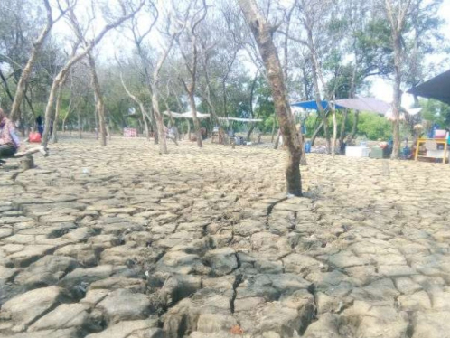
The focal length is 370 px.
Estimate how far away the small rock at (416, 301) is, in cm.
237.3
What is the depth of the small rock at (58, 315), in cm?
203.1
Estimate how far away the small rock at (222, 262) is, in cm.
296.1
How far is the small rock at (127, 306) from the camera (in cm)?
219.3
